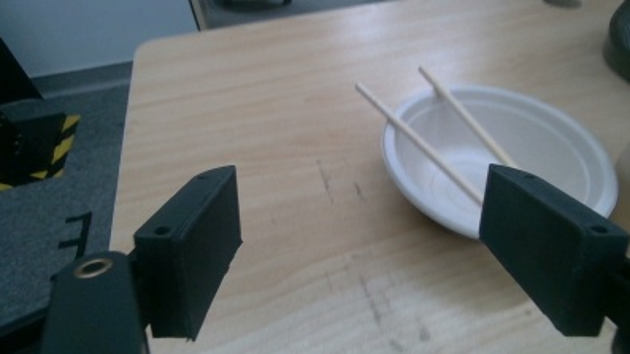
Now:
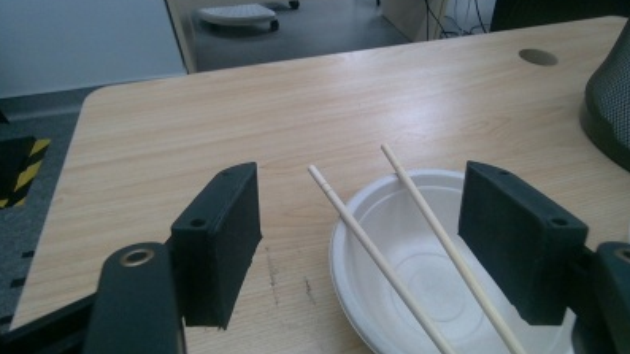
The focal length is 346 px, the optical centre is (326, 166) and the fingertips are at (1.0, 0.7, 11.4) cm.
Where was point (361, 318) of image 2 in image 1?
[420, 196]
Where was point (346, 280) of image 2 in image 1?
[399, 166]
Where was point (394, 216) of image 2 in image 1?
[433, 128]
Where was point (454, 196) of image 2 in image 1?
[489, 108]
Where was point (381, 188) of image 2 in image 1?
[422, 100]
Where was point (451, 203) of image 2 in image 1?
[486, 116]
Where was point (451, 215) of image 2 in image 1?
[491, 125]
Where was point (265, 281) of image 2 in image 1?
[320, 186]
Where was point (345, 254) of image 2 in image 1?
[395, 150]
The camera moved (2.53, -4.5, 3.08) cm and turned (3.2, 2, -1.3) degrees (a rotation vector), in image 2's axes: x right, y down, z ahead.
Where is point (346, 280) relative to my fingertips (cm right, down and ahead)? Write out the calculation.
Same point in image 1: (399, 166)
Lens distortion: small
Without the rotation = (399, 166) rotated by (-3.2, -2, 1.3) degrees = (386, 187)
Parallax in y = 187 - 280 = -93 px
Pixels from centre = 187 - 166 = 21 px
Depth = (focal length * move down - pixels from centre * move ahead) / parallax = (346 * (-4.5) - 21 * 3.08) / (-93) = (-1557 - 64.68) / (-93) = -1621.68 / (-93) = 17.4 cm
Right of the camera = (x - centre x) * depth / focal length = (346 - 326) * 17.4 / 346 = 1.0 cm
Down from the camera = (y - centre y) * depth / focal length = (280 - 166) * 17.4 / 346 = 5.7 cm
From the fingertips = (right, down, depth) - fingertips = (1.0, 5.7, 17.4) - (1.0, 0.7, 11.4) = (0.0, 5.0, 6.0) cm
Between the fingers? no
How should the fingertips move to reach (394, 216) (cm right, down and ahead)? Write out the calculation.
Same point in image 1: (433, 128)
Lens distortion: small
Without the rotation = (433, 128) rotated by (-3.2, -2, 1.3) degrees = (420, 150)
Parallax in y = 150 - 216 = -66 px
Pixels from centre = 150 - 166 = -16 px
Depth = (focal length * move down - pixels from centre * move ahead) / parallax = (346 * (-4.5) - (-16) * 3.08) / (-66) = (-1557 - (-49.28)) / (-66) = -1507.72 / (-66) = 22.8 cm
Right of the camera = (x - centre x) * depth / focal length = (394 - 326) * 22.8 / 346 = 4.5 cm
Down from the camera = (y - centre y) * depth / focal length = (216 - 166) * 22.8 / 346 = 3.3 cm
From the fingertips = (right, down, depth) - fingertips = (4.5, 3.3, 22.8) - (1.0, 0.7, 11.4) = (3.5, 2.6, 11.4) cm
Between the fingers? no
